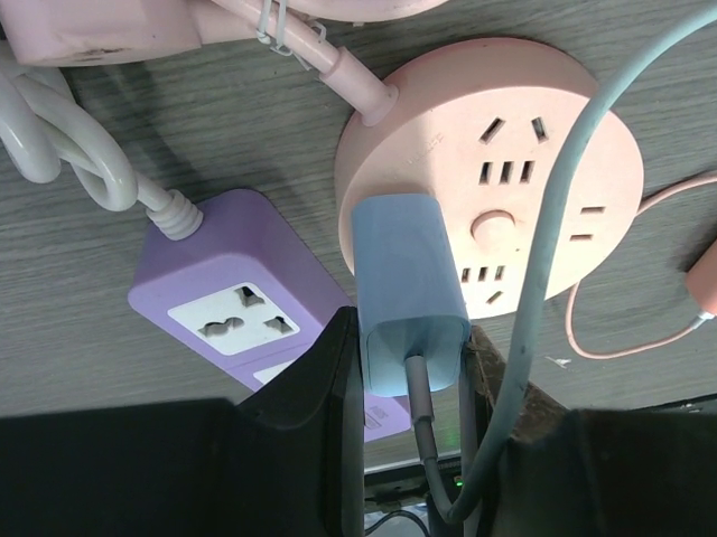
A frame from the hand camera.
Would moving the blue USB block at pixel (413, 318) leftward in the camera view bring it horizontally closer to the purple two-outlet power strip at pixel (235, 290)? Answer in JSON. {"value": "yes"}
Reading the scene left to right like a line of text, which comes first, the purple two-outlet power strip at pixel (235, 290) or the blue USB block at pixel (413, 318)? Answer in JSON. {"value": "the purple two-outlet power strip"}
